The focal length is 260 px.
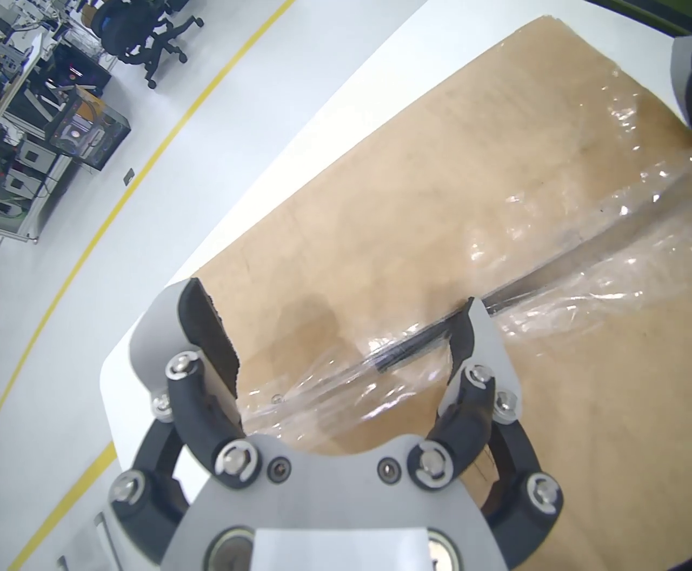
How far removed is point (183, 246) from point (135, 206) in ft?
2.242

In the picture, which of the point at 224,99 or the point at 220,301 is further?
the point at 224,99

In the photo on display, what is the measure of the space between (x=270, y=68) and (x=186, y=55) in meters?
1.079

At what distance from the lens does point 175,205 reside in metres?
1.546

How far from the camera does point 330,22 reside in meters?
1.363

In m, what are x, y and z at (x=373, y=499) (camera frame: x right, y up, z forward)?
(0.008, -0.048, 0.056)

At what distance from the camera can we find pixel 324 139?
38.8 centimetres

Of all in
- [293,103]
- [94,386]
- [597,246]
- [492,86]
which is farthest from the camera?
[94,386]

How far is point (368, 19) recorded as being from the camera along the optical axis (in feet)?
4.102

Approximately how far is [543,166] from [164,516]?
20.1 centimetres

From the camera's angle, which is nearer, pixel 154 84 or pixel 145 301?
pixel 145 301

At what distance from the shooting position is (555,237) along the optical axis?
0.378 feet

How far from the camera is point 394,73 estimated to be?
1.193 feet

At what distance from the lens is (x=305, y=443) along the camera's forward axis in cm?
13.8

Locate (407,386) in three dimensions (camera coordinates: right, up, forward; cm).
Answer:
(3.5, -4.8, 12.6)

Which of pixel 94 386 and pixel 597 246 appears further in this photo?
pixel 94 386

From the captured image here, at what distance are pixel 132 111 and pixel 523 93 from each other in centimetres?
307.6

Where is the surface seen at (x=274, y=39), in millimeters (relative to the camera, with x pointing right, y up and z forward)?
(-391, 1561, 1531)

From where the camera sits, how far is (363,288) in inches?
5.60

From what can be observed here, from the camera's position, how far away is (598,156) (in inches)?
4.57

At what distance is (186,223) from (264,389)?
1608mm

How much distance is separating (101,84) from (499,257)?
4316 mm

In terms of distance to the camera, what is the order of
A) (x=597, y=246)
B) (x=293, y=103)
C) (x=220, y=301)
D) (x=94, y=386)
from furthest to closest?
(x=94, y=386), (x=293, y=103), (x=220, y=301), (x=597, y=246)
